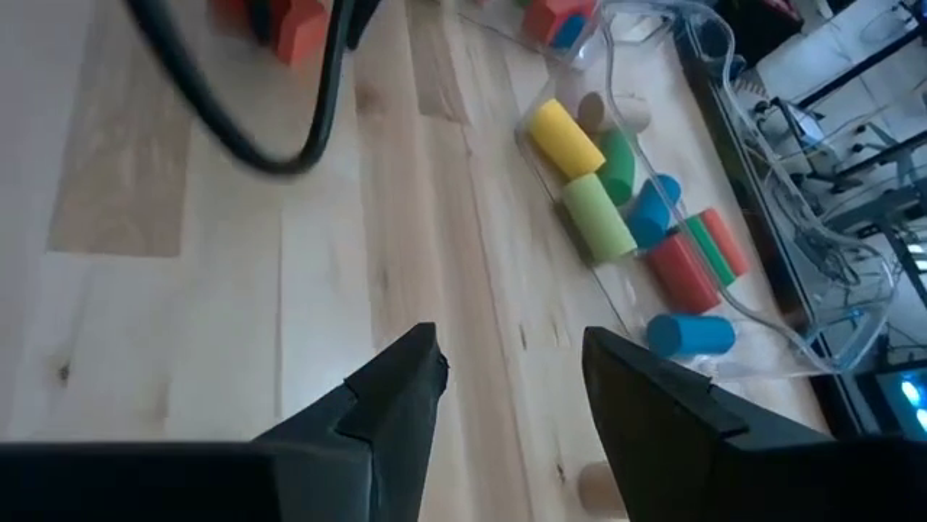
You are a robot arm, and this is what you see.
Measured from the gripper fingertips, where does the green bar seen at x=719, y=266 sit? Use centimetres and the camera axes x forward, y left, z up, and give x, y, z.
25.9, -18.2, 1.5
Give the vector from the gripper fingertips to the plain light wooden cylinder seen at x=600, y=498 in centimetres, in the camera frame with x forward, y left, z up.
14.4, -5.8, -10.9
